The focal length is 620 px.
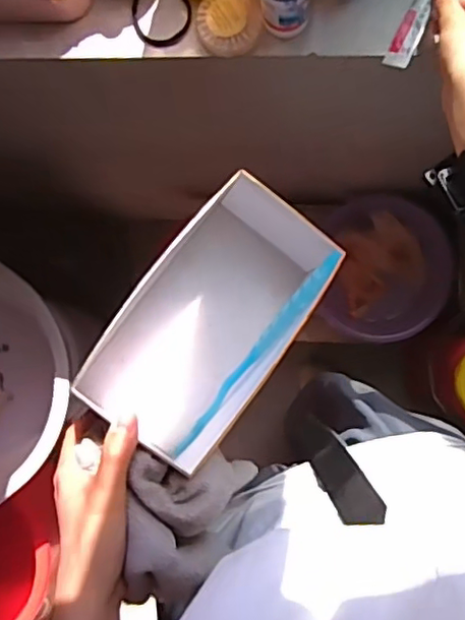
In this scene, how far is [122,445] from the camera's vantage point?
0.370m

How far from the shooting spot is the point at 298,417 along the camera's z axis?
133.1 cm

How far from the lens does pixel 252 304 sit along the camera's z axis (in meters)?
0.480

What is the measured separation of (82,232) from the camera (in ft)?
3.917

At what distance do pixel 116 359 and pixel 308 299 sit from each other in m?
0.147

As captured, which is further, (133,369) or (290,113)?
(290,113)

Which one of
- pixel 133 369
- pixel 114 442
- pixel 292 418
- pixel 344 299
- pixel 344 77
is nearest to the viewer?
pixel 114 442

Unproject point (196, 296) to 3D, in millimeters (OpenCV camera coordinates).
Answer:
(-26, -10, 467)

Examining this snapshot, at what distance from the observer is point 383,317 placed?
3.734 ft

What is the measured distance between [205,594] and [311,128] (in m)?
0.894

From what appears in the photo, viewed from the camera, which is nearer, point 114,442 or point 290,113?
point 114,442

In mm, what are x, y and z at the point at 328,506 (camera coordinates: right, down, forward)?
(68, 140, 441)

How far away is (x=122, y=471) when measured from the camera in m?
0.371

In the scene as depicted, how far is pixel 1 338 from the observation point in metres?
1.088

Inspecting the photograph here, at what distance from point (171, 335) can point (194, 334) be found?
17 millimetres

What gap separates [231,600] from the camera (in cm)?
32.4

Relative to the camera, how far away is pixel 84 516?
0.375 meters

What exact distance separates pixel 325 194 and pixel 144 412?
2.461ft

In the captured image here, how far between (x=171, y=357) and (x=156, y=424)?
0.050 metres

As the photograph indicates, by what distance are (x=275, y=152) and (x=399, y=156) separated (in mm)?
215

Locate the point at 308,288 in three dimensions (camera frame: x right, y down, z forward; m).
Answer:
(0.052, -0.015, 0.422)

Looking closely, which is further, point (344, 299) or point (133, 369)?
point (344, 299)

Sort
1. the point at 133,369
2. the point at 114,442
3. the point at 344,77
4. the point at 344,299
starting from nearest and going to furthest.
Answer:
the point at 114,442
the point at 133,369
the point at 344,77
the point at 344,299
